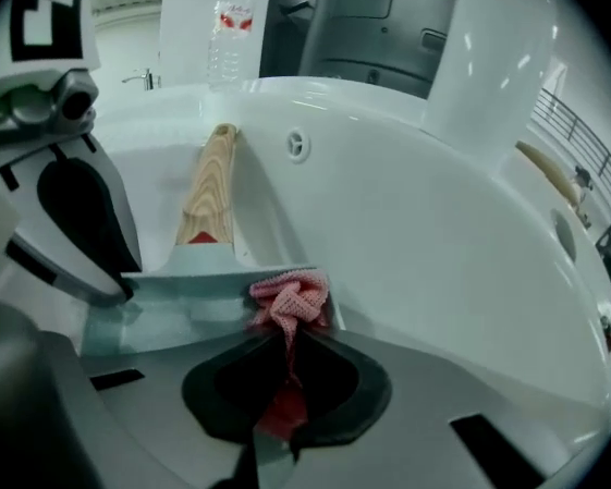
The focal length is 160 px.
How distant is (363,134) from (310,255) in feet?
0.30

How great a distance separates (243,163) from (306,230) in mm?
115

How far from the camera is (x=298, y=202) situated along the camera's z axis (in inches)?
5.05

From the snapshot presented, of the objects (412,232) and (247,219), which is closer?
(412,232)

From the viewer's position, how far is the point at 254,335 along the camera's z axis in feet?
0.27

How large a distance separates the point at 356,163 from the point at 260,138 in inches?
4.26

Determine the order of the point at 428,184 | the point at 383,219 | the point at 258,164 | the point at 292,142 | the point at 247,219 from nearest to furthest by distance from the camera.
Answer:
1. the point at 428,184
2. the point at 383,219
3. the point at 292,142
4. the point at 258,164
5. the point at 247,219

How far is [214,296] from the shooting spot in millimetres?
106

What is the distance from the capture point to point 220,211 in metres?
0.10

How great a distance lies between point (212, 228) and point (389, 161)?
0.11 m

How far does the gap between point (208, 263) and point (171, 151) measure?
142mm

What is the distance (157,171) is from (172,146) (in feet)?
0.10

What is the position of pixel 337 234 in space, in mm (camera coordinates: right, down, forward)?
(21, -7, 110)

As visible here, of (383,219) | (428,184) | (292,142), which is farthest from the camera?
(292,142)

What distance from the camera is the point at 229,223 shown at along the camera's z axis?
10.7cm

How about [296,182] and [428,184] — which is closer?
[428,184]

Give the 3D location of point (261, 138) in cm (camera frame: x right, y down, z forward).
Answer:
(-4.1, -10.3, 14.0)

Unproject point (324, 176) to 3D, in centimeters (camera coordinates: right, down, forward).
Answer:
(1.3, -4.5, 10.5)

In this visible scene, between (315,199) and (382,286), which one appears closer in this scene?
(382,286)

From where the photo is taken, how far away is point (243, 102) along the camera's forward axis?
15.2 centimetres

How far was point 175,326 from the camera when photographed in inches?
3.55

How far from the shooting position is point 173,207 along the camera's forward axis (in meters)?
0.14

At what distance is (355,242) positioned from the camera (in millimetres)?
101
